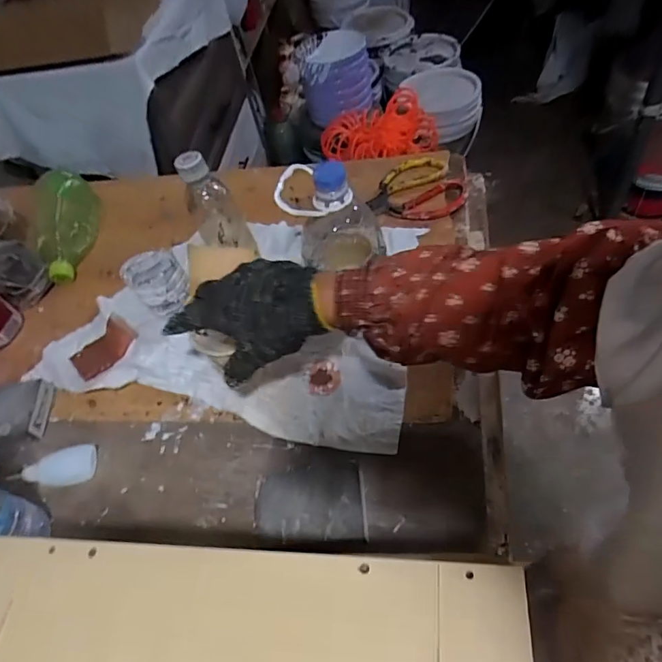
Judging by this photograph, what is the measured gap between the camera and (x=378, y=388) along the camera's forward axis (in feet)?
1.641

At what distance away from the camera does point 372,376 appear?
0.510m

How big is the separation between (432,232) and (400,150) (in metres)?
0.890

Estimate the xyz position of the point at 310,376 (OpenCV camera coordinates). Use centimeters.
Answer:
(-2.1, 5.4, 52.6)

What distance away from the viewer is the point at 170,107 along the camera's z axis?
129.1 centimetres

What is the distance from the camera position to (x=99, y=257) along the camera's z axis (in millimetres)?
710

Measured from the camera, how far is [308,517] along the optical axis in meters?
0.405

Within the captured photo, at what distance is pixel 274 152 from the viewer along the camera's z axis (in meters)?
1.947

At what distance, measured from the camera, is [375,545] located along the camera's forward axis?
40.0cm

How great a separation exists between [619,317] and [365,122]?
1447mm

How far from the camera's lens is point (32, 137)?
1216mm

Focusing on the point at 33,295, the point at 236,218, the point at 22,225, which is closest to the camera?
the point at 236,218

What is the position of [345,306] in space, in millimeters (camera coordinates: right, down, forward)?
(13, -17, 381)

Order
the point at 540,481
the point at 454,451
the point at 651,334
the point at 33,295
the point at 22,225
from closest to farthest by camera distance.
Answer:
the point at 651,334 < the point at 454,451 < the point at 33,295 < the point at 22,225 < the point at 540,481

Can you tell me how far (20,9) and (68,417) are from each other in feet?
3.769

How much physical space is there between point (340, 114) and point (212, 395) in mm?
1373

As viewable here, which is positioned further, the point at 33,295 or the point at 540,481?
the point at 540,481

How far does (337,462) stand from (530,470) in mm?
921

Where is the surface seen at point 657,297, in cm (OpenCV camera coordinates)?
(17.4, -1.6, 24.8)

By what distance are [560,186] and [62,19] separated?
1.464 metres

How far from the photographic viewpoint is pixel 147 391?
0.547 metres

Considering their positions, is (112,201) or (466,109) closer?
(112,201)

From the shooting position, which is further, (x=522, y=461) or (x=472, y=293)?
(x=522, y=461)
